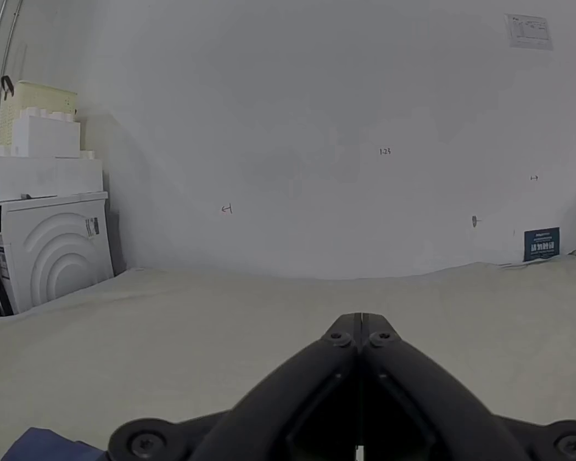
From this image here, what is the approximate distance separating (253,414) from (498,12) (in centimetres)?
148.9

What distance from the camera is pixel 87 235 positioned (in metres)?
1.228

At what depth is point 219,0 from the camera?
114.6 cm

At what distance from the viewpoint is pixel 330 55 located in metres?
1.074

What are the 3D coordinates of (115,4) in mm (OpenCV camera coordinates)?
(-1074, -1181, 1300)

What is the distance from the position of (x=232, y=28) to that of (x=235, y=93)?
30.7 centimetres

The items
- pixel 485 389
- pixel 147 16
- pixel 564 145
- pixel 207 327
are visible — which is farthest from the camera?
pixel 147 16

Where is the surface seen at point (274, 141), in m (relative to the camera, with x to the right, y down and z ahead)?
(-0.061, -0.346, 1.193)

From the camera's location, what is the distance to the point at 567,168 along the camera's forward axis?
0.898 m

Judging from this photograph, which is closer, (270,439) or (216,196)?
(270,439)

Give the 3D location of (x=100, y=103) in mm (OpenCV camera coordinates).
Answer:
(-1035, -607, 1408)

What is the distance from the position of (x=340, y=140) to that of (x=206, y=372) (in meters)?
0.903

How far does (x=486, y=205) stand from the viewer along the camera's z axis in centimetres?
102.6

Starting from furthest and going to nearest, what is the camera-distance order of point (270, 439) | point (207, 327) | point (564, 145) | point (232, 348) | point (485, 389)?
point (564, 145) > point (207, 327) > point (232, 348) > point (485, 389) > point (270, 439)

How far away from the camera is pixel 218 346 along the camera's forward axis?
0.698 m

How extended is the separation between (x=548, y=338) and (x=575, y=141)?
37.86 inches

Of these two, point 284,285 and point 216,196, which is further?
point 216,196

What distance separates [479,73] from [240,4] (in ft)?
3.516

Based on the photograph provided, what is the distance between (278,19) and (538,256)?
1.489 meters

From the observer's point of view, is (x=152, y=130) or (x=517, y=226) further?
(x=152, y=130)

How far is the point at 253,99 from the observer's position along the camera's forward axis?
118.5 cm

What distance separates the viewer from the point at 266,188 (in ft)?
4.053

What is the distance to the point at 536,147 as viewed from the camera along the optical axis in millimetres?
925
